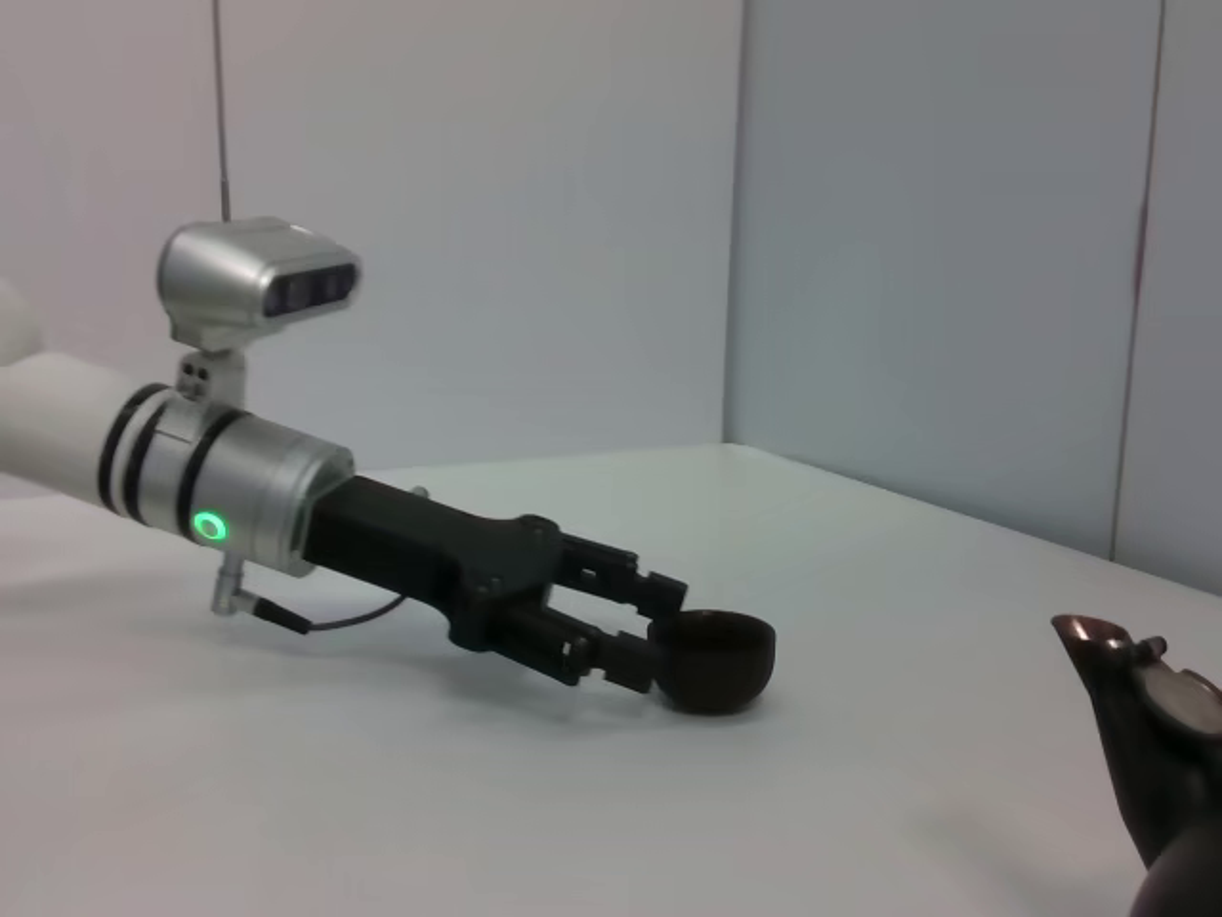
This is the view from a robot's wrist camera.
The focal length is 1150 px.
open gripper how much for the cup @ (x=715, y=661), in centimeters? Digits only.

4.6

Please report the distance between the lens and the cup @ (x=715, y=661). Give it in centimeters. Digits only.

43.8

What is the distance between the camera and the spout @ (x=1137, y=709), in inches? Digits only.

10.9

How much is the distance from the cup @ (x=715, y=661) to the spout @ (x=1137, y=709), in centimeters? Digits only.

18.4

